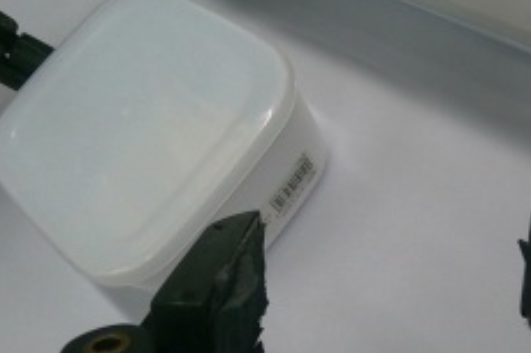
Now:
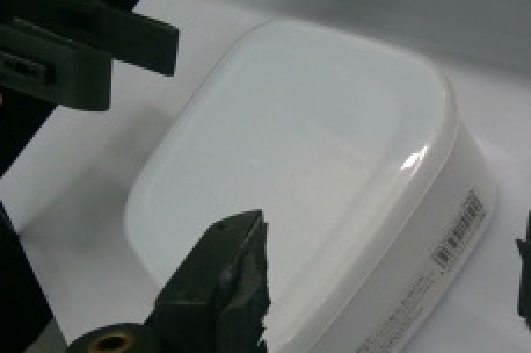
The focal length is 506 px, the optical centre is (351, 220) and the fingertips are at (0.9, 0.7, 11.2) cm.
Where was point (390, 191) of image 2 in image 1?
[238, 148]
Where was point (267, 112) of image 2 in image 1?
[138, 70]
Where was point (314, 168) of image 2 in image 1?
[176, 123]
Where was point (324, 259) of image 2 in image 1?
[179, 198]
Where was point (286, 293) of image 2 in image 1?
[144, 227]
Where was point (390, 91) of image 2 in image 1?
[244, 66]
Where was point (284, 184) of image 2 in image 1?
[149, 135]
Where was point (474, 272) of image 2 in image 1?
[305, 218]
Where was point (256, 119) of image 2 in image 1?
[127, 74]
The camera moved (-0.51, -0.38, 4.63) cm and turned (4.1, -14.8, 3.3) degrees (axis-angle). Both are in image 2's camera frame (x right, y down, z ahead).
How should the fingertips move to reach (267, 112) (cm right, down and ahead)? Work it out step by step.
Same point in image 1: (138, 70)
Lens distortion: small
With the camera's turn undone = (138, 70) rotated by (-4.1, 14.8, -3.3) degrees = (275, 126)
Disparity in y = 126 - 112 = 14 px
Pixels from centre = 126 - 220 = -94 px
Depth = (focal length * move down - pixels from centre * move ahead) / disparity = (506 * (-0.38) - (-94) * 4.63) / 14 = (-192.28 - (-435.22)) / 14 = 242.94 / 14 = 17.4 cm
Right of the camera = (x - centre x) * depth / focal length = (267 - 351) * 17.4 / 506 = -2.9 cm
Down from the camera = (y - centre y) * depth / focal length = (112 - 220) * 17.4 / 506 = -3.7 cm
From the fingertips = (right, down, depth) - fingertips = (-2.9, -3.7, 17.4) - (0.9, 0.7, 11.2) = (-3.8, -4.4, 6.2) cm
Would the fingertips close on that exact spot? no
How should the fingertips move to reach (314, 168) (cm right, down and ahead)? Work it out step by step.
Same point in image 1: (176, 123)
Lens distortion: small
With the camera's turn undone = (176, 123) rotated by (-4.1, 14.8, -3.3) degrees = (310, 170)
Disparity in x = 310 - 314 = -4 px, too small to triangulate
Depth by eye: about 16.0 cm
Right of the camera = (x - centre x) * depth / focal length = (314 - 351) * 16.0 / 506 = -1.2 cm
Down from the camera = (y - centre y) * depth / focal length = (168 - 220) * 16.0 / 506 = -1.6 cm
From the fingertips = (right, down, depth) - fingertips = (-1.2, -1.6, 16.0) - (0.9, 0.7, 11.2) = (-2.1, -2.3, 4.8) cm
Would the fingertips close on that exact spot? no
